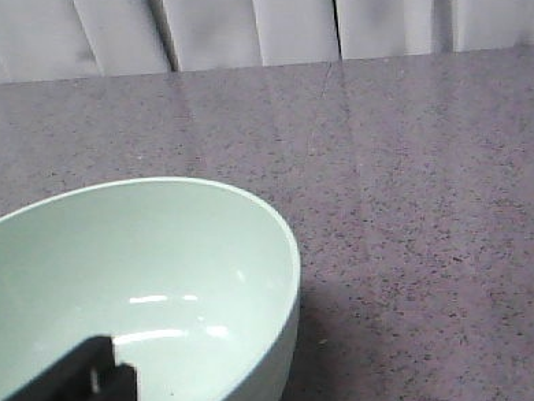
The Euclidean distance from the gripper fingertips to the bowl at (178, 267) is 0.30 meters.
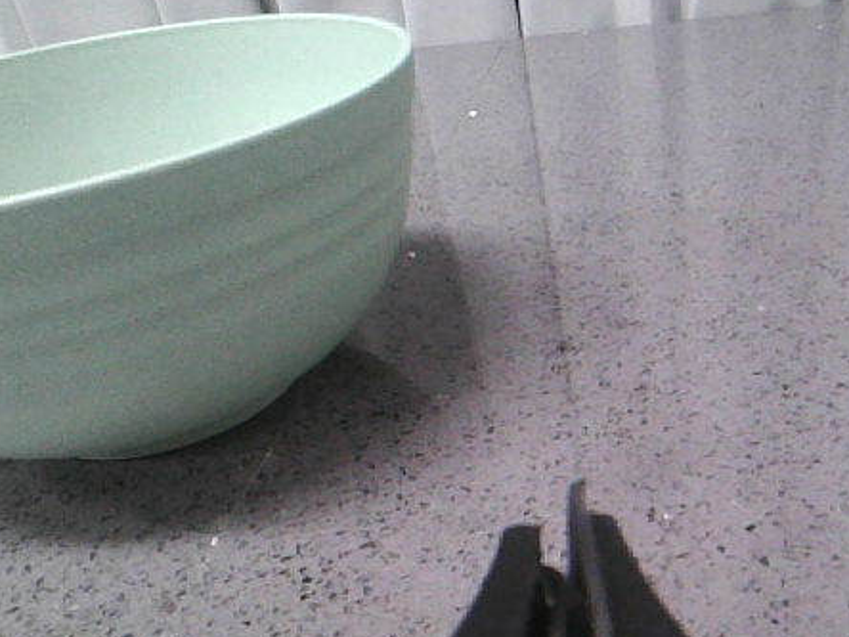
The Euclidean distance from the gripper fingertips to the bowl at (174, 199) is 0.13 meters.
